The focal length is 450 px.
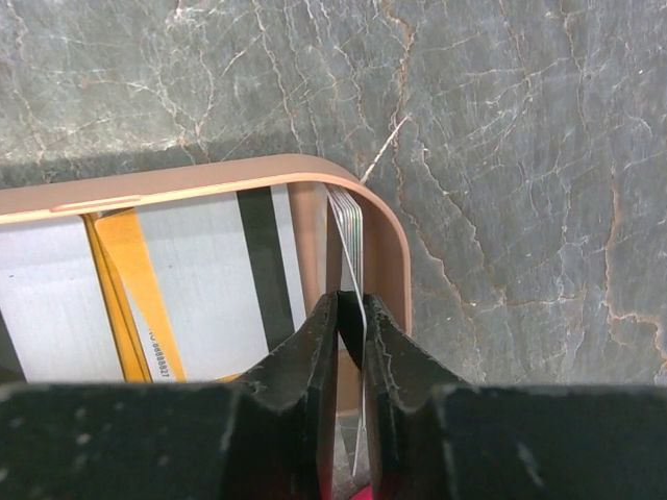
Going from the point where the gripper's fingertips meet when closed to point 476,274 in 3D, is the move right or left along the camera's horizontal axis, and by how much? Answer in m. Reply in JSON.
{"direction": "right", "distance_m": 0.066}

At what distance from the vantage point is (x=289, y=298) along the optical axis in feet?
0.626

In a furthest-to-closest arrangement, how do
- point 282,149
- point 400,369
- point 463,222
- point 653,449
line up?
point 463,222 > point 282,149 > point 400,369 > point 653,449

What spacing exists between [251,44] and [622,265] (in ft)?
0.709

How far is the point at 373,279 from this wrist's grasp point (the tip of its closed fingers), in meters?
0.041

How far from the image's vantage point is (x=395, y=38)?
6.75 inches

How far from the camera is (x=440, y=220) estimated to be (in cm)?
20.5

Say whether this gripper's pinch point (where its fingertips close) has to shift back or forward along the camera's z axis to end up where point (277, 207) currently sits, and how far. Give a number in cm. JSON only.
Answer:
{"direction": "forward", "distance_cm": 2.8}

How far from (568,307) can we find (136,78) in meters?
0.233

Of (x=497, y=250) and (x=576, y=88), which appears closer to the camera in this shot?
(x=576, y=88)

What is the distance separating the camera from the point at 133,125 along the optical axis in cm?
16.8

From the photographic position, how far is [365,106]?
7.08 inches

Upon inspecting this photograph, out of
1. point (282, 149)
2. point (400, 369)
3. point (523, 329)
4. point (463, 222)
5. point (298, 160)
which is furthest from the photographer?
point (523, 329)

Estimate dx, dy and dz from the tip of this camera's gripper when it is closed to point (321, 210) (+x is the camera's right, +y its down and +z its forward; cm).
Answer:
(-1.0, -3.3, 3.4)

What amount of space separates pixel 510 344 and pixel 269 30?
0.640 feet

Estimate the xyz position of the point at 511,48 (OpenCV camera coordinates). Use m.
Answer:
(0.073, -0.083, 0.180)

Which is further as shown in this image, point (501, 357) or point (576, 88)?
point (501, 357)

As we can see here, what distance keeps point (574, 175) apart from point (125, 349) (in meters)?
0.216

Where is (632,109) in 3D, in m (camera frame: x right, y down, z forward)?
(0.138, -0.065, 0.201)

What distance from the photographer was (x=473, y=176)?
0.200 meters

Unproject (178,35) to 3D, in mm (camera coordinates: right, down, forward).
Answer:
(-54, -75, 159)

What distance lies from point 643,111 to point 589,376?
0.155 metres

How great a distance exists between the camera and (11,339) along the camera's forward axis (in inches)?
7.09

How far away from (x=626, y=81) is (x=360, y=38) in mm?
124

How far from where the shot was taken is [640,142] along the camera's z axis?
208 mm

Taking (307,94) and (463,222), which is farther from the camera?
(463,222)

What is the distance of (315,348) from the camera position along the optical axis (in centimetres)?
9.6
